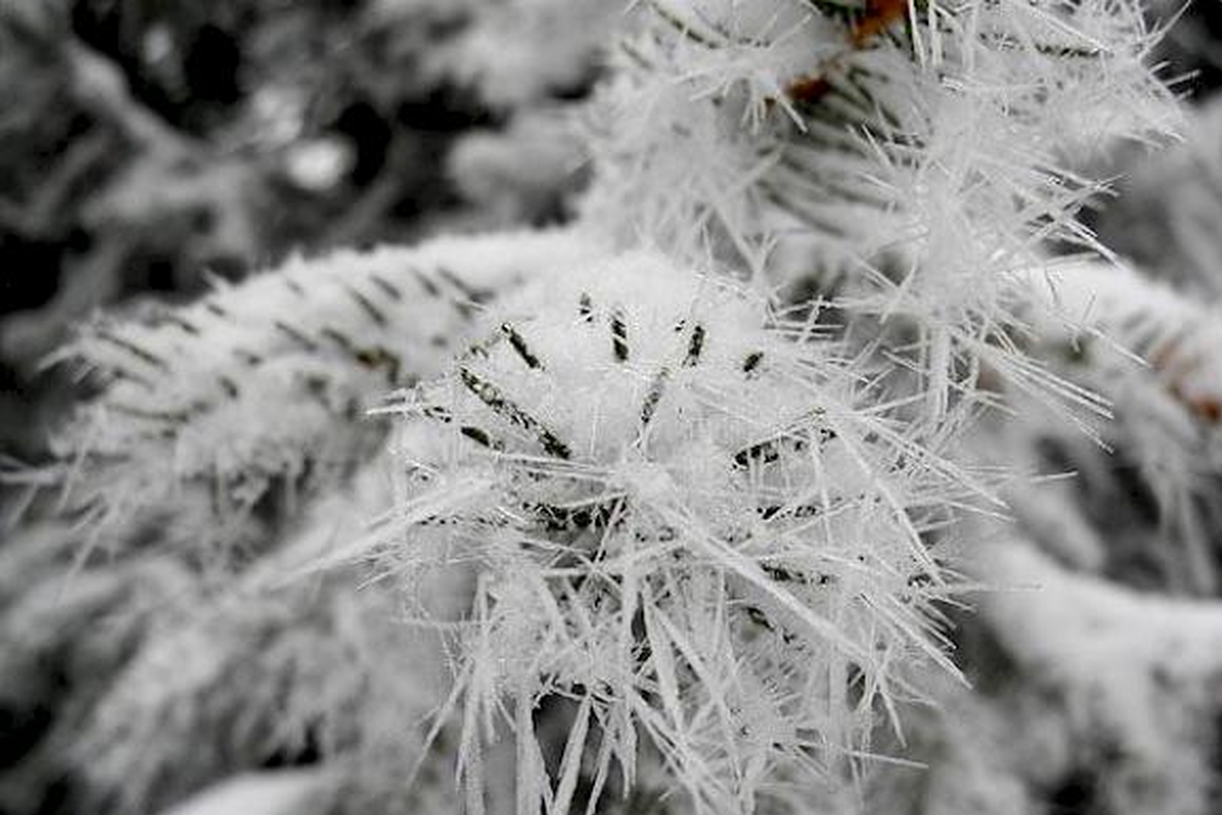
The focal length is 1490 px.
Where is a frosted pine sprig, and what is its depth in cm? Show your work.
Location: (275, 374)
Opposite edges: (72, 480), (570, 235)
Span in the image = sqrt((570 - 72)^2 + (480 - 235)^2) = 555 px
Real span ≈ 10.0 cm
Distance = focal length * real span / span in the image = 1490 * 10.0 / 555 = 26.8 cm
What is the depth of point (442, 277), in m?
0.277
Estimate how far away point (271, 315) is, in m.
0.268
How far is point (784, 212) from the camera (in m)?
0.273
